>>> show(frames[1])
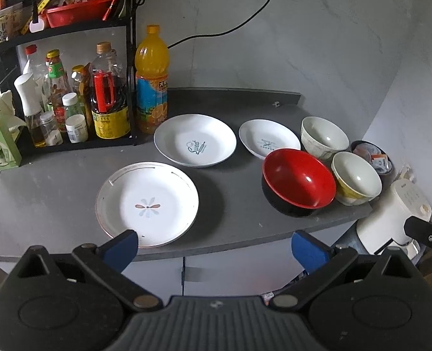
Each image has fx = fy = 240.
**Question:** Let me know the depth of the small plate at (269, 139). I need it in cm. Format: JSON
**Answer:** {"answer_cm": 64.8}

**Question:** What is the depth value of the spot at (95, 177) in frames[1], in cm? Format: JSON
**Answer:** {"answer_cm": 48.8}

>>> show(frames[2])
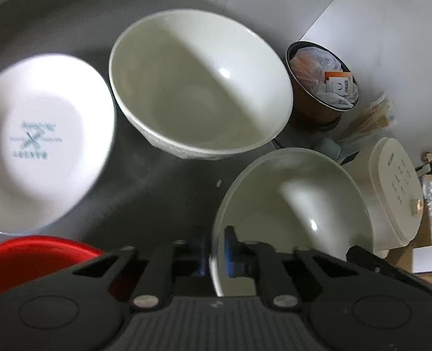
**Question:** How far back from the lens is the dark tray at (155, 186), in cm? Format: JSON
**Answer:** {"answer_cm": 20.4}

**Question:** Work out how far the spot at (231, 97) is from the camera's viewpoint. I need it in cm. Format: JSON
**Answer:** {"answer_cm": 24.0}

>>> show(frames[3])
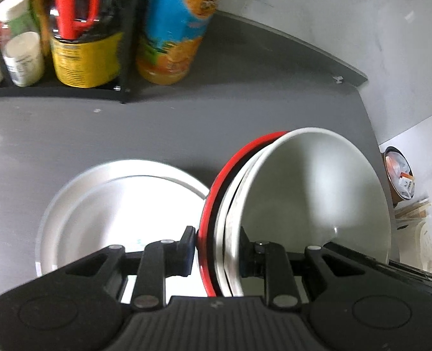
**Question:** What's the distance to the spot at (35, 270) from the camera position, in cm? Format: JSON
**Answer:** {"answer_cm": 20.3}

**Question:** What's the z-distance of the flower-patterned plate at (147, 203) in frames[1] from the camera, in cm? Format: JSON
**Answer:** {"answer_cm": 45.3}

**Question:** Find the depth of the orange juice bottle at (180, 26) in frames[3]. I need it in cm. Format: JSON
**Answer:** {"answer_cm": 23.5}

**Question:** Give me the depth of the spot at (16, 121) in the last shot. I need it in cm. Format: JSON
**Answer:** {"answer_cm": 24.1}

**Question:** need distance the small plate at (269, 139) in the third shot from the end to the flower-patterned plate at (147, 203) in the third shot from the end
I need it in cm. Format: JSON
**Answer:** {"answer_cm": 37.7}

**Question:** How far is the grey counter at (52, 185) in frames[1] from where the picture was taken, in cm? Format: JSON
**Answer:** {"answer_cm": 45.2}

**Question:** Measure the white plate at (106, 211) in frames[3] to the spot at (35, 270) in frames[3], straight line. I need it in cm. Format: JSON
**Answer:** {"answer_cm": 12.1}

